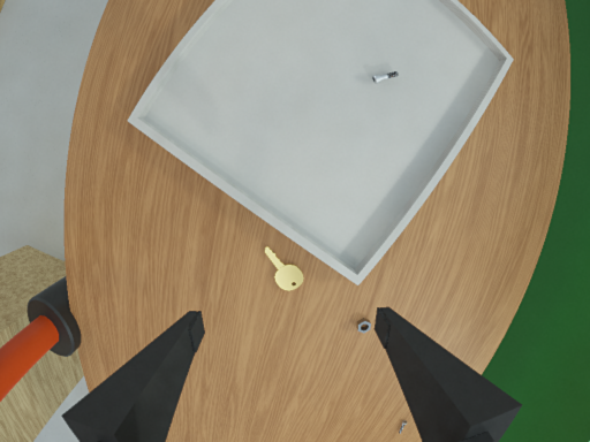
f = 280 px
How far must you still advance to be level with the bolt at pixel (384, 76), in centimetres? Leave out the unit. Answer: 7.5
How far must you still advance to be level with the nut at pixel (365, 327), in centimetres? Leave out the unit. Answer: 8.4
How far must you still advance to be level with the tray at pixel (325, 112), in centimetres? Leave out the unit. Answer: 8.2
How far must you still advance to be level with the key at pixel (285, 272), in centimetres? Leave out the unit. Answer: 8.3
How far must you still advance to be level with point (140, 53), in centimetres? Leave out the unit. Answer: 8.5
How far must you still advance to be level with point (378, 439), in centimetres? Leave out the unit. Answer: 8.8
